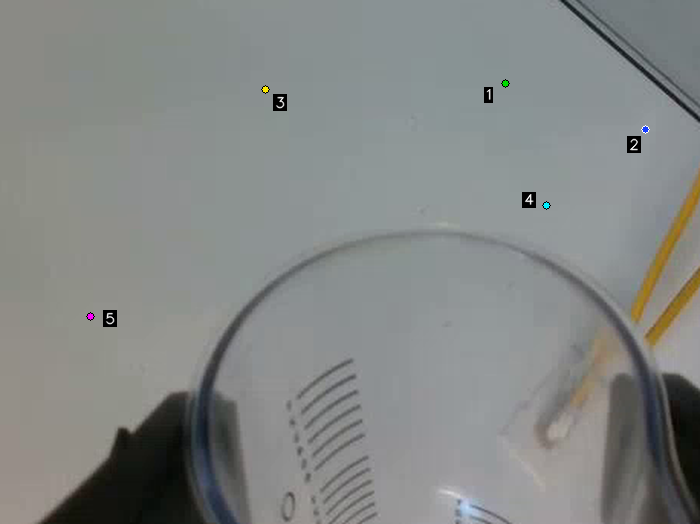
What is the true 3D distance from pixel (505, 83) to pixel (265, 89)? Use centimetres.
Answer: Straight line: 23.8 cm.
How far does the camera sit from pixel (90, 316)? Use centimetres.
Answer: Depth: 92.8 cm.
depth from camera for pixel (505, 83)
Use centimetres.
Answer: It's roughly 91.6 cm from the lens.
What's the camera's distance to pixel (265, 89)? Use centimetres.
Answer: Roughly 91.4 cm.
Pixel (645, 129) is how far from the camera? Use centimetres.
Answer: The camera is 90.6 cm from pixel (645, 129).
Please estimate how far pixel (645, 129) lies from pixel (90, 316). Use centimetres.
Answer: About 57.7 cm apart.
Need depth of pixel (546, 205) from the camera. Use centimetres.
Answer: 91.6 cm, roughly.
